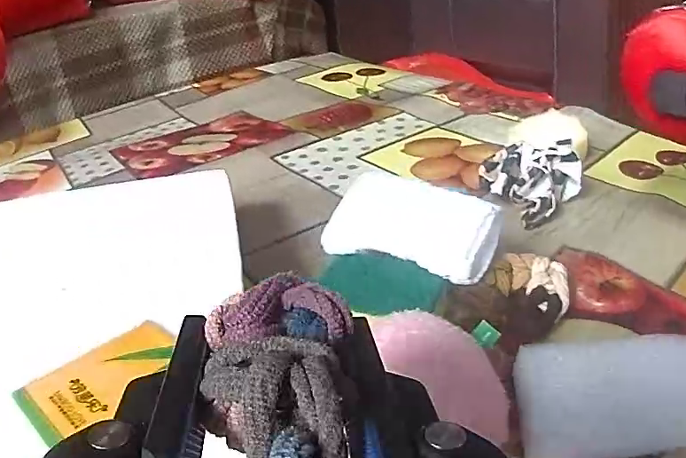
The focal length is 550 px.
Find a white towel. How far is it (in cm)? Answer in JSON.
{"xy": [443, 230], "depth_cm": 23.4}
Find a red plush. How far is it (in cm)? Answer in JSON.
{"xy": [665, 42], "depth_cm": 16.8}
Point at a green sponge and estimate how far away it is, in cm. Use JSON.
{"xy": [374, 282], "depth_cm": 24.5}
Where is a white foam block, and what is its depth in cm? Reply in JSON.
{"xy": [640, 394], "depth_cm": 16.5}
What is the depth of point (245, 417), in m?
0.08
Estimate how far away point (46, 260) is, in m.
0.35
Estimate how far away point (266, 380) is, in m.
0.09
